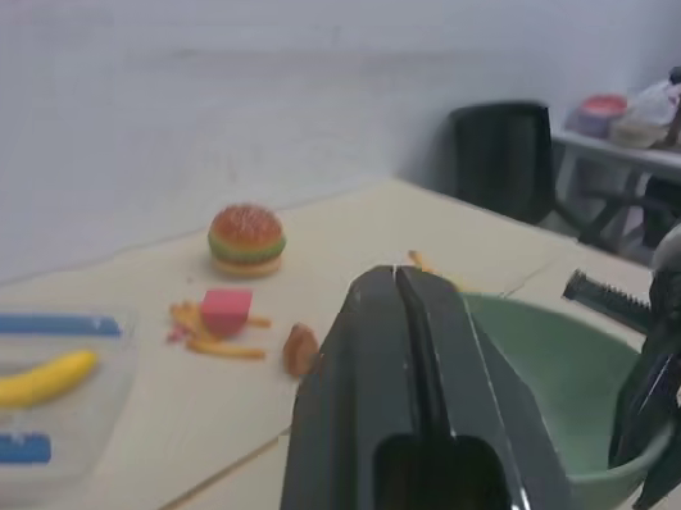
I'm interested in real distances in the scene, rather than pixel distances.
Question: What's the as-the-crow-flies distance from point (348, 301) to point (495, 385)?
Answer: 2.8cm.

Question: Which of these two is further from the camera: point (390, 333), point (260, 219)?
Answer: Point (260, 219).

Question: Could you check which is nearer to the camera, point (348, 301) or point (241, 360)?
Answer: Point (348, 301).

